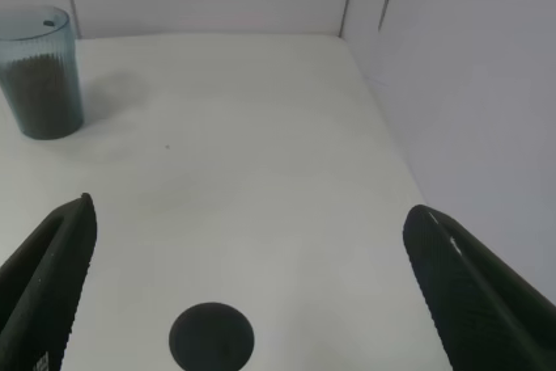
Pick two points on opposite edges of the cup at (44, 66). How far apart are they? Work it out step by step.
Physical span ~ 7.6 cm
Edges: (0, 86), (74, 53)
Apparent span = sqrt((74 - 0)**2 + (86 - 53)**2) = 81 px
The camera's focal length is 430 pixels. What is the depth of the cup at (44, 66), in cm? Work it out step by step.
Distance = focal length * physical span / apparent span = 430 * 7.6 / 81 = 40.3 cm
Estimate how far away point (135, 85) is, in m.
0.53
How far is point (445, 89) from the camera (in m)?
0.37
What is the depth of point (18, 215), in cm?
37.0
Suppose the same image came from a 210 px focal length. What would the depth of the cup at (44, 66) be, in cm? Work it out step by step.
Distance = focal length * physical span / apparent span = 210 * 7.6 / 81 = 19.7 cm
